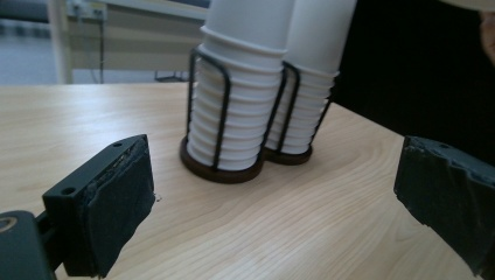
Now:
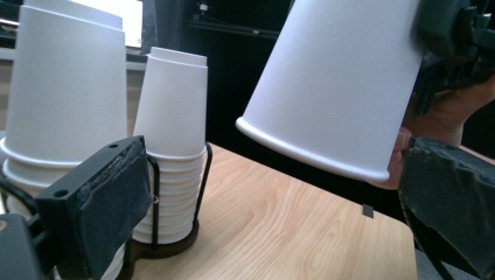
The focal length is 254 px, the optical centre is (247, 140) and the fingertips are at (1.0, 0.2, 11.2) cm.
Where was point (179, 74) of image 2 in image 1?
out of view
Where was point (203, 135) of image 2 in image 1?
[338, 61]
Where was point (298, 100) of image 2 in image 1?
out of view
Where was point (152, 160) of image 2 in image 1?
[296, 70]
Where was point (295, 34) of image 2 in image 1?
out of view
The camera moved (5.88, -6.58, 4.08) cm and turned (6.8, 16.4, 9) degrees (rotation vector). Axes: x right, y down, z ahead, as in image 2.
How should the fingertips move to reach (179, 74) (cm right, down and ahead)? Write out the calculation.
Match in image 1: out of view, so can't triangulate
Depth ≈ 25.4 cm
Right of the camera = (x − centre x) × depth ÷ focal length = (179 − 247) × 25.4 ÷ 254 = -6.8 cm
Down from the camera = (y − centre y) × depth ÷ focal length = (74 − 140) × 25.4 ÷ 254 = -6.6 cm
Offset = (right, down, depth) − fingertips = (-6.8, -6.6, 25.4) − (1.0, 0.2, 11.2) = (-7.8, -6.8, 14.2) cm
Would the fingertips close on that exact spot? no
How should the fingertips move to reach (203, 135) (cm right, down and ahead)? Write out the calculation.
Match in image 1: (338, 61)
Lens distortion: small
With the camera's turn undone = (338, 61) rotated by (-6.8, -16.4, -9) degrees = (251, 90)
Shift in x = 251 − 203 = 48 px
Pixels from centre = 251 − 247 = 4 px
Depth = (focal length × move right − pixels from centre × move ahead) ÷ shift = (254 × 5.88 − 4 × 4.08) ÷ 48 = (1493.52 − 16.32) ÷ 48 = 1477.2 ÷ 48 = 30.8 cm
Right of the camera = (x − centre x) × depth ÷ focal length = (203 − 247) × 30.8 ÷ 254 = -5.3 cm
Down from the camera = (y − centre y) × depth ÷ focal length = (135 − 140) × 30.8 ÷ 254 = -0.6 cm
Offset = (right, down, depth) − fingertips = (-5.3, -0.6, 30.8) − (1.0, 0.2, 11.2) = (-6.3, -0.8, 19.6) cm
Would the fingertips close on that exact spot? no
